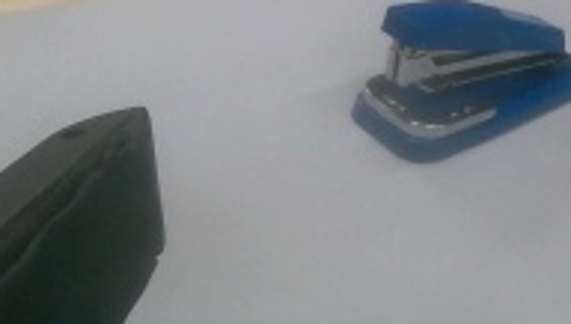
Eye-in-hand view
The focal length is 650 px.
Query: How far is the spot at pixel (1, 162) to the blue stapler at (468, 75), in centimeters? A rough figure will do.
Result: 21
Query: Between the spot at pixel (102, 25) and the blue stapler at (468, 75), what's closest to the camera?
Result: blue stapler at (468, 75)
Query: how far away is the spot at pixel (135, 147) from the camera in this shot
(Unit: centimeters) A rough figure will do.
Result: 9
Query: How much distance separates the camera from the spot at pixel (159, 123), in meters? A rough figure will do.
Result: 0.31
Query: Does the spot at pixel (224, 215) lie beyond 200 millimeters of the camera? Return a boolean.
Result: true
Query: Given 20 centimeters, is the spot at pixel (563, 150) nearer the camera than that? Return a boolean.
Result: false
